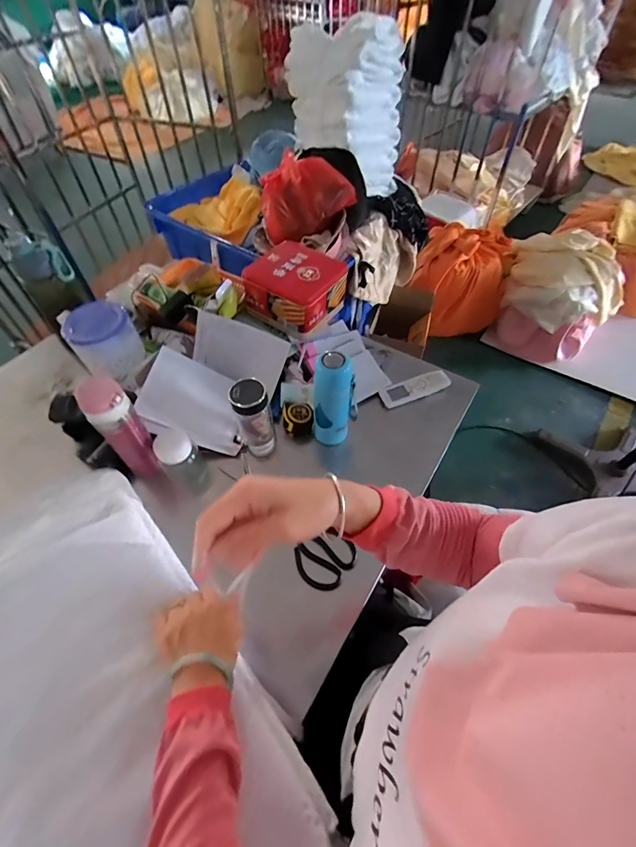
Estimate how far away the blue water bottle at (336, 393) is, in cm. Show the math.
Edge pixels: (333, 350), (333, 446)
True span ≈ 18.3 cm
Span in pixels = 446 − 350 = 96 px
Focal length ≈ 380 px
Distance from the camera = focal length × true span / span in pixels = 380 × 18.3 / 96 = 72.4 cm
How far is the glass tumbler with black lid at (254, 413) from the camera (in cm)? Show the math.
Edge pixels: (242, 379), (268, 456)
True span ≈ 15.5 cm
Span in pixels = √((268 − 242)² + (456 − 379)²) = 81 px
Distance from the camera = focal length × true span / span in pixels = 380 × 15.5 / 81 = 72.7 cm
